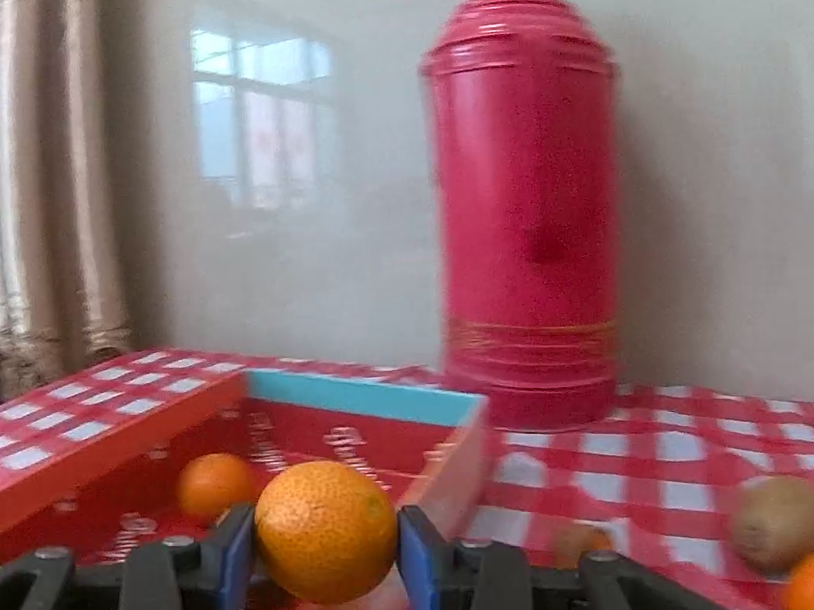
depth from camera, the orange at 326,531 vs the kiwi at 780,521: closer
Pushing the orange at 326,531 to the box at 102,500 moves it, in depth from the camera, farther
To reach the box at 102,500, the kiwi would have to move horizontally in the image, toward the left.
Carrying the kiwi to the orange at 326,531 means a horizontal move to the left in the frame.
